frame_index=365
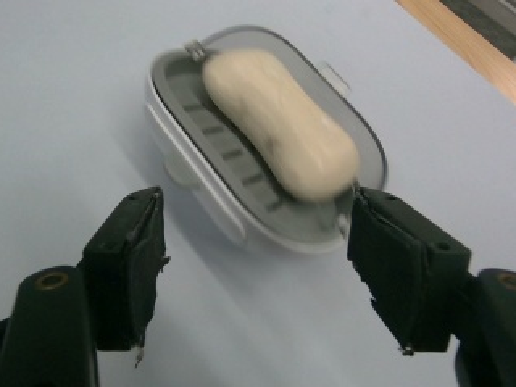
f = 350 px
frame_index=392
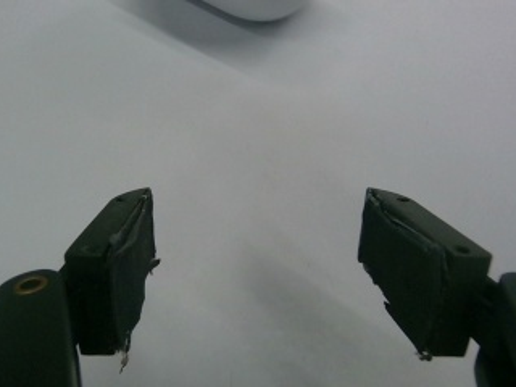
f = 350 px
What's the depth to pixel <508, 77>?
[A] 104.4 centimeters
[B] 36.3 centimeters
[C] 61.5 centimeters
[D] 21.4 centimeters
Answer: D
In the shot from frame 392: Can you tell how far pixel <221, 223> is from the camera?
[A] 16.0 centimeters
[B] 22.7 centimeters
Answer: A
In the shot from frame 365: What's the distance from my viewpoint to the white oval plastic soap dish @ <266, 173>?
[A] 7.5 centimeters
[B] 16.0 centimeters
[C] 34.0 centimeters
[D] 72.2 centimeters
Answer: B
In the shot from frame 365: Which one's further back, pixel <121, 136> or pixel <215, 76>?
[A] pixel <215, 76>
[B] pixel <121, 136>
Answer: B
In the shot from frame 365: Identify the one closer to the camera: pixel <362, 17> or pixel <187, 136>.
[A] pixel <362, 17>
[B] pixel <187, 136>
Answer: B
